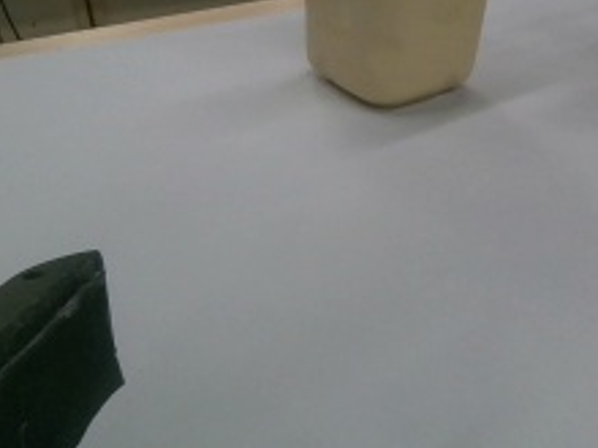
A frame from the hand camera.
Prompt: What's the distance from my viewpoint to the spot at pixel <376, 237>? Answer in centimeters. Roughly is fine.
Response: Approximately 24 cm.

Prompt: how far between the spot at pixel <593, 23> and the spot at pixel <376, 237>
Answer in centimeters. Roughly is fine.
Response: Estimated: 33 cm.

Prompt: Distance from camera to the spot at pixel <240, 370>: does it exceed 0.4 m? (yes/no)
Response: no

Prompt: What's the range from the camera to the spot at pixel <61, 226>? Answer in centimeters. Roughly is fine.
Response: Close to 25 cm.

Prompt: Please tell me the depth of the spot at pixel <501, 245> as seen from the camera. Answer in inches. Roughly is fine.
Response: 9 in, roughly.

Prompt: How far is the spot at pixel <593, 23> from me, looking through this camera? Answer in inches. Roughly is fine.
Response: Depth: 18 in.

